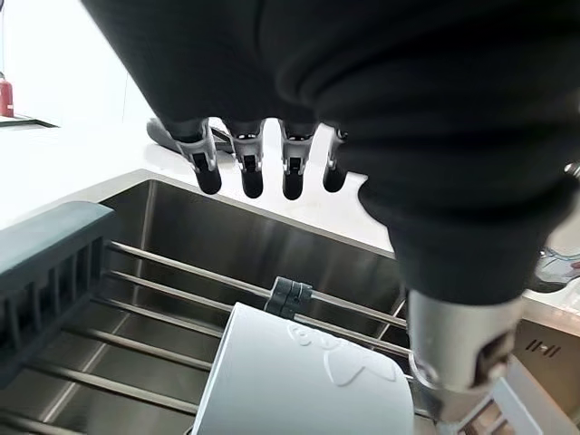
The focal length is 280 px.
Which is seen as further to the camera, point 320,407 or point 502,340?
point 320,407

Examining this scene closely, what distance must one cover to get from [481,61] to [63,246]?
0.212 m

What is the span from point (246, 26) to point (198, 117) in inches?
1.51

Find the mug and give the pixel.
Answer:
(299, 381)

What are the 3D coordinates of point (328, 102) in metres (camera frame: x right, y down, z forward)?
(0.007, -0.028, 0.061)

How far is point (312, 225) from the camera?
39.5 centimetres

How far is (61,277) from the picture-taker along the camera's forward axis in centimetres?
17.5

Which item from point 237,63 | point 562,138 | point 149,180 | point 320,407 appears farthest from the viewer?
point 149,180

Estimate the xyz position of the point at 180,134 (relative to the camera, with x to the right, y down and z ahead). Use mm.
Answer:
(-49, -43, 123)

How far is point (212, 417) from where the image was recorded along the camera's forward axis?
0.128 meters

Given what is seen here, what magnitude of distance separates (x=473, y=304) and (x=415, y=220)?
2.6cm

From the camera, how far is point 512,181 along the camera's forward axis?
0.049 meters

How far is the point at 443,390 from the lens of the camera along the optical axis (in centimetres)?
8.7

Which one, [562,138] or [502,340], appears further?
[502,340]

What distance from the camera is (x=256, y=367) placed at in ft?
0.459

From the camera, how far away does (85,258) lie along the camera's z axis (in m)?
0.195

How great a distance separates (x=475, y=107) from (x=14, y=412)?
218 mm

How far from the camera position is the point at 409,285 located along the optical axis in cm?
7.5
